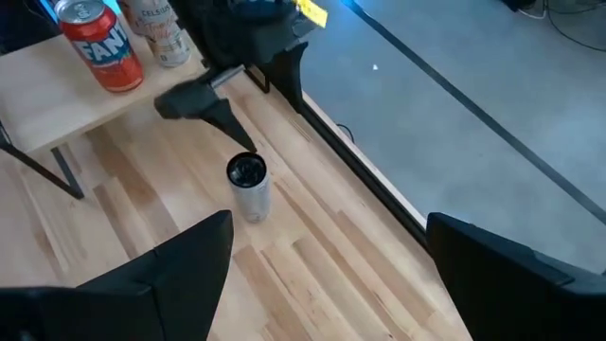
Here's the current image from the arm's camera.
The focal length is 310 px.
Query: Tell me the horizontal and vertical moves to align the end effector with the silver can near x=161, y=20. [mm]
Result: left by 215 mm and up by 102 mm
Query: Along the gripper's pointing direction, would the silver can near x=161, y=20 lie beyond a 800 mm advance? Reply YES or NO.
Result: NO
